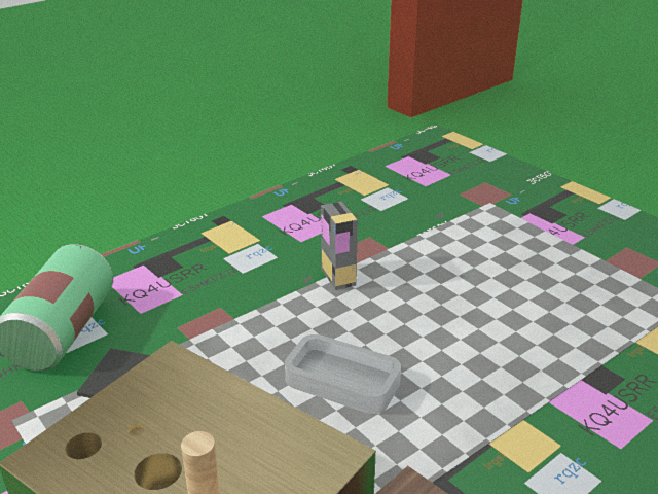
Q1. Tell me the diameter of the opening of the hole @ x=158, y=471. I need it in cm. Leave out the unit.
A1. 3.2

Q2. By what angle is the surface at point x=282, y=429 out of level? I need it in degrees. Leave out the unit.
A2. 0

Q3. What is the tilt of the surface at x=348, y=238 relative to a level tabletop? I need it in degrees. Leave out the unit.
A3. 90

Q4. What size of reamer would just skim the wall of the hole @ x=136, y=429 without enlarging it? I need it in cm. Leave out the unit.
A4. 1.2

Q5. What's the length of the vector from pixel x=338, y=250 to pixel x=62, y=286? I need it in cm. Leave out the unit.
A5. 26.9

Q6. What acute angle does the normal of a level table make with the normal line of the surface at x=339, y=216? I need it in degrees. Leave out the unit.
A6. 0

